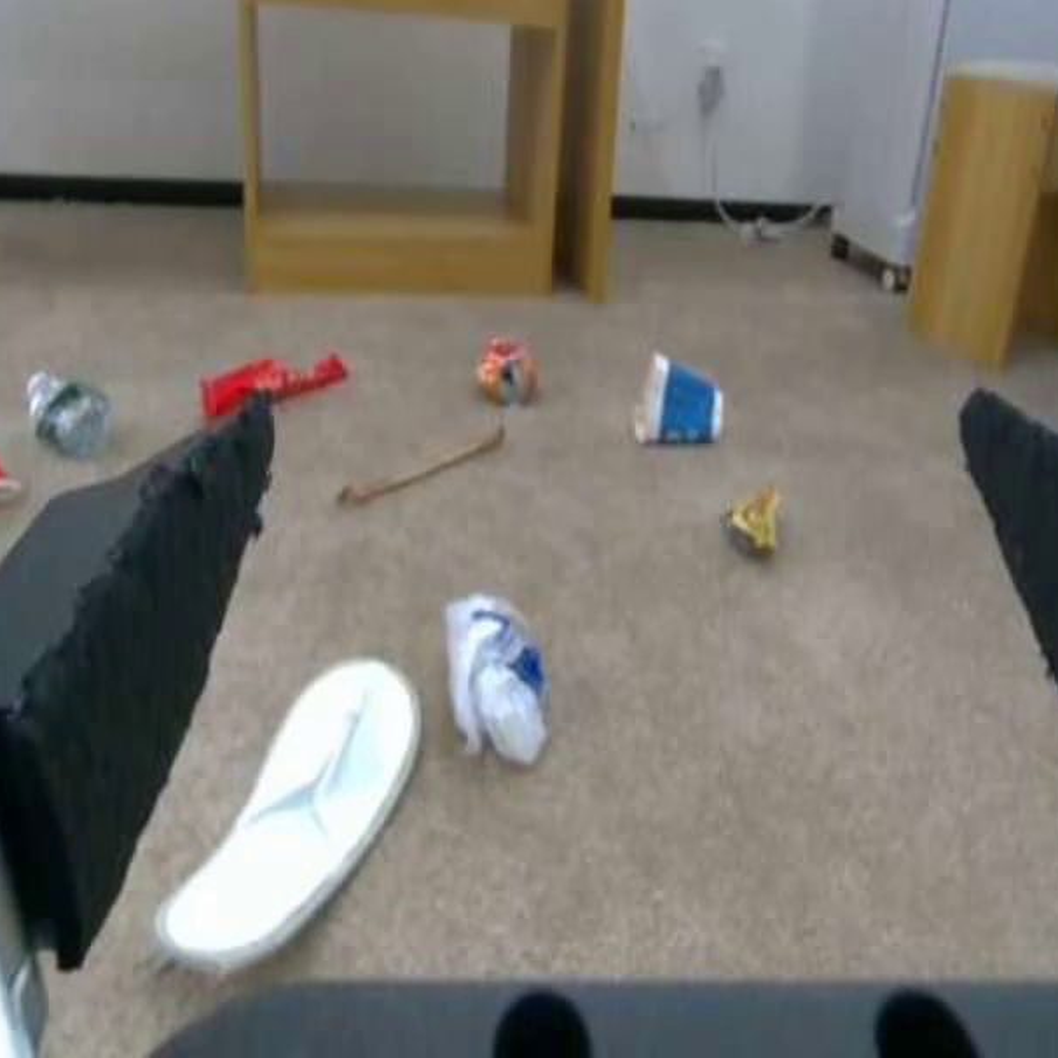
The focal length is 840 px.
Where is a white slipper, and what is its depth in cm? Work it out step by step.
Location: (344, 749)
Edges: (205, 970), (398, 673)
Apparent size = sqrt((398 - 205)^2 + (970 - 673)^2) = 354 px
Physical size ≈ 23.8 cm
Distance = focal length * physical size / apparent size = 840 * 23.8 / 354 = 56.5 cm
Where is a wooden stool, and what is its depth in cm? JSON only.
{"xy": [1043, 147], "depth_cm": 147.0}
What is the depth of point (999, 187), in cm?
154.2
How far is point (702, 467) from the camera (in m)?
1.14
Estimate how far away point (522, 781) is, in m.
0.66
